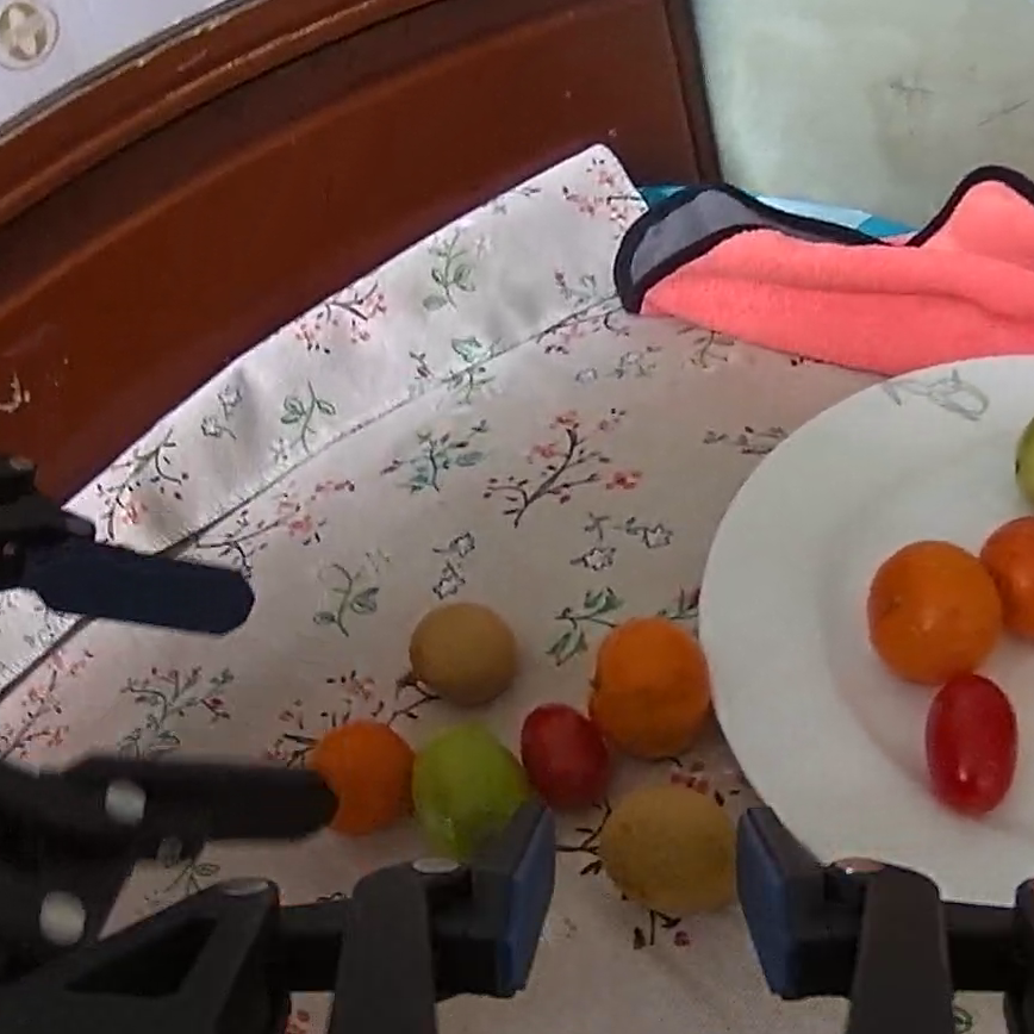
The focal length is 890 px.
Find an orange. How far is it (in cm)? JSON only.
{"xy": [930, 598], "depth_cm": 19.1}
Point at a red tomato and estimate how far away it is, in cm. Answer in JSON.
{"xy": [970, 717], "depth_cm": 17.9}
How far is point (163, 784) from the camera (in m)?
0.140
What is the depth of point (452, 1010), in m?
0.181
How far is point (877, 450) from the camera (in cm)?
25.8
